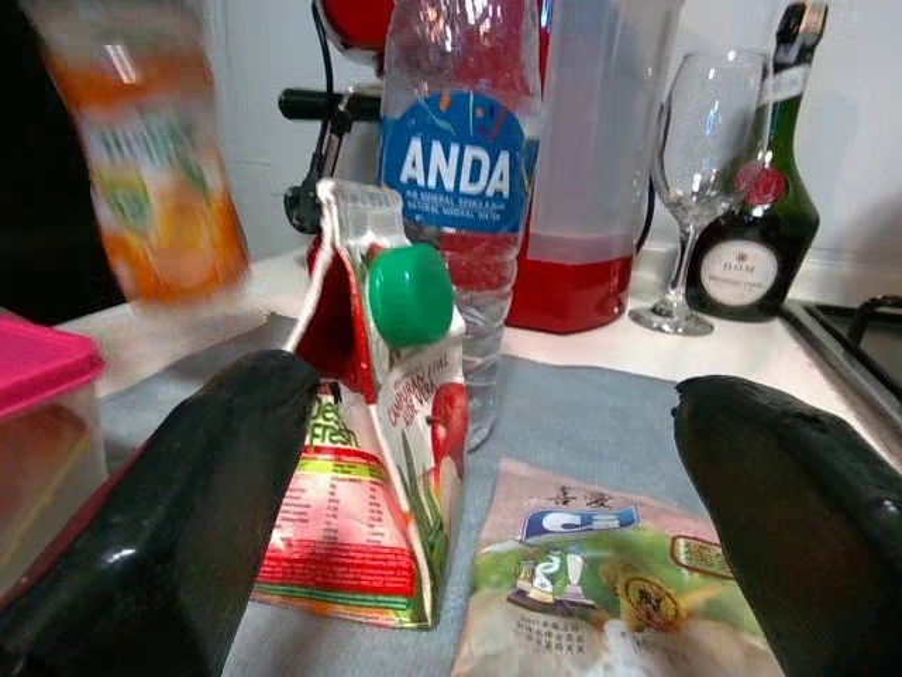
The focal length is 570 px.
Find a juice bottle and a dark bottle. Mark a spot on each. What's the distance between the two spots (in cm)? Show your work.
Juice bottle: at (127, 64), depth ≈ 18.8 cm
Dark bottle: at (750, 253), depth ≈ 44.4 cm
Gap in the image plane ≈ 34.4 cm
Depth gap = 44.4 − 18.8 = 25.6 cm
Straight-line distance = √(gap in the image plane² + depth gap²) = √(34.4² + 25.6²) = 42.9 cm
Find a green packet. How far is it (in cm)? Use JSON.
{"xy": [599, 581], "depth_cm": 14.3}
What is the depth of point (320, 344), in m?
0.14
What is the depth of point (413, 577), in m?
0.15
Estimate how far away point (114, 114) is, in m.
0.19
